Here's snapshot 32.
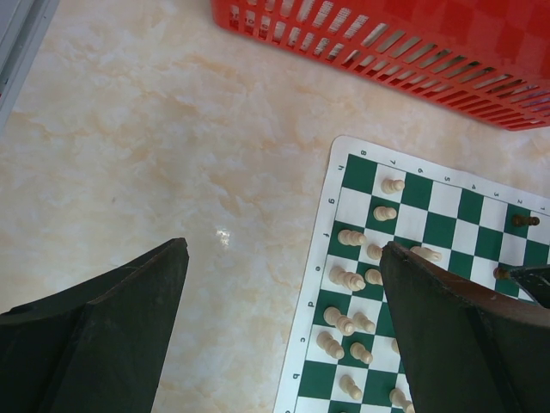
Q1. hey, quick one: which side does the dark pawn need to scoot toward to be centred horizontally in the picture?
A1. left

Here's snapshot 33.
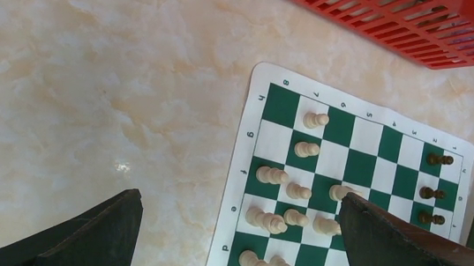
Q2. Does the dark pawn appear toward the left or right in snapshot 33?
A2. right

